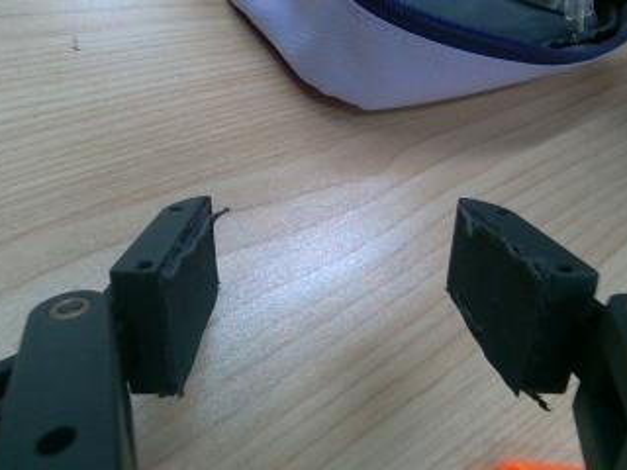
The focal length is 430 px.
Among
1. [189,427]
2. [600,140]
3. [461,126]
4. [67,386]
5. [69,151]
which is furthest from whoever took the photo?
[600,140]

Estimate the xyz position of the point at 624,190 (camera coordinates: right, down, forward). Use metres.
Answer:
(0.136, -0.019, 0.187)

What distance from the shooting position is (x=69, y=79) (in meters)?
0.14

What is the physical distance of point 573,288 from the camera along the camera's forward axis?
2.66 inches

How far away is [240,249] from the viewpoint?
124mm

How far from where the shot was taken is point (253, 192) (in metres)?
0.14

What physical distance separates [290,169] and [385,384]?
0.243 ft

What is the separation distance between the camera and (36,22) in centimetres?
14.5

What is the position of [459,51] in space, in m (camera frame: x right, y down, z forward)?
(0.048, -0.060, 0.140)

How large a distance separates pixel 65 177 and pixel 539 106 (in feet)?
0.66

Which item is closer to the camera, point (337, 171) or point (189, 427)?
point (189, 427)

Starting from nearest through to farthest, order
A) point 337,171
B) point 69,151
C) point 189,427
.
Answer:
point 189,427, point 69,151, point 337,171

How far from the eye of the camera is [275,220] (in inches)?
5.20

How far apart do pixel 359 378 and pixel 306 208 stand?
55mm

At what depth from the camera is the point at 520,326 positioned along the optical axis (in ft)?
0.25

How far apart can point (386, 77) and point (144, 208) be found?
0.09 meters

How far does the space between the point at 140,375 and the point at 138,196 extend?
0.07 m

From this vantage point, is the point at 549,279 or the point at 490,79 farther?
the point at 490,79

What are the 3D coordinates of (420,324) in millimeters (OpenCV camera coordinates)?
(32, 27, 128)

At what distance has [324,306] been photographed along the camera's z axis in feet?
0.40

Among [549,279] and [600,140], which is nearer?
[549,279]

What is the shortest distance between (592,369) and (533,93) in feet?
0.58

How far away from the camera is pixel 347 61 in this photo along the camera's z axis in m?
0.14
